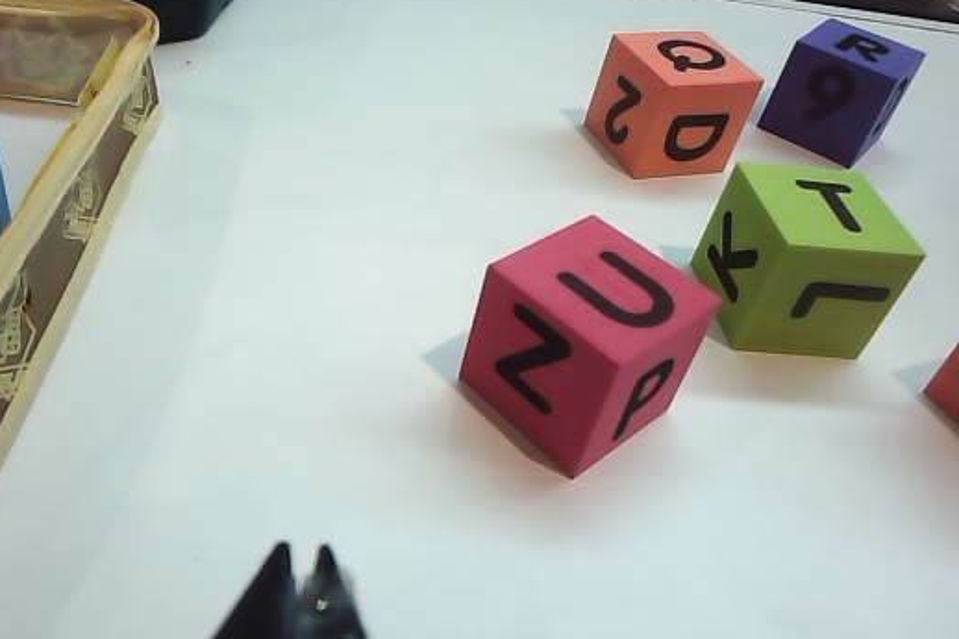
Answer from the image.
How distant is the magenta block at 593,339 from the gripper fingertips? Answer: 0.151 m
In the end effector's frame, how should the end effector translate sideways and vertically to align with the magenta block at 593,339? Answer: 0.066 m right, 0.056 m down
